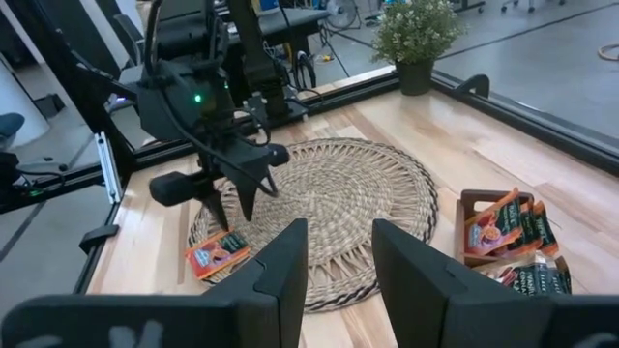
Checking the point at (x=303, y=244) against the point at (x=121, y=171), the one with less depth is the point at (x=303, y=244).
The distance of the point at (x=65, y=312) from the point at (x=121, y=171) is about 29.7 inches.
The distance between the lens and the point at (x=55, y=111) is 162.0 inches.
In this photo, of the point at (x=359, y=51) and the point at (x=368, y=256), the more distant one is the point at (x=359, y=51).
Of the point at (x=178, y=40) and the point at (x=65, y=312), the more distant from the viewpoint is the point at (x=178, y=40).
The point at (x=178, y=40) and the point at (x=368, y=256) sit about 12.7 inches from each other.
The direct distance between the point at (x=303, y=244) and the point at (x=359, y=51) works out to 156.2 inches.
